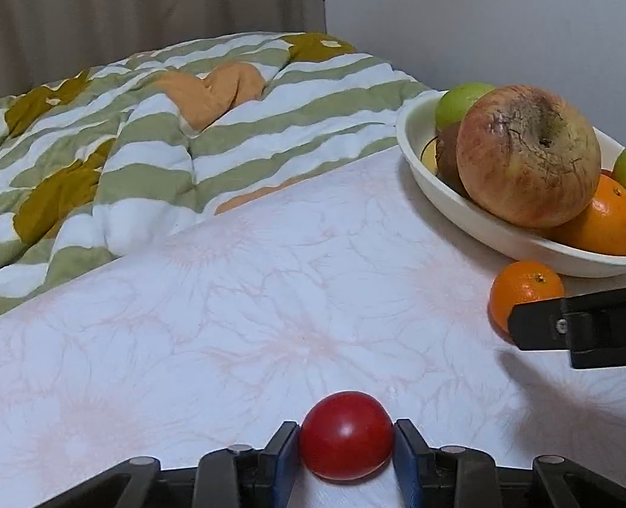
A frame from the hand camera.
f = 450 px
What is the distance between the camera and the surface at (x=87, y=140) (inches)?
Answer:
26.9 inches or so.
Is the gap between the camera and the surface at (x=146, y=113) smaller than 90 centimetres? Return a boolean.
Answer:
true
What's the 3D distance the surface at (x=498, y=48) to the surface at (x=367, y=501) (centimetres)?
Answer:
Around 93.2 centimetres, point to point.
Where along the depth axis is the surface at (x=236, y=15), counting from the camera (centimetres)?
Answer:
Maybe 127.2 centimetres.
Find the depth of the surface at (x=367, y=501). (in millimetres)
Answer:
It's 142 millimetres away.
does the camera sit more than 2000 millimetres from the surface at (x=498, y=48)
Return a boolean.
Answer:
false
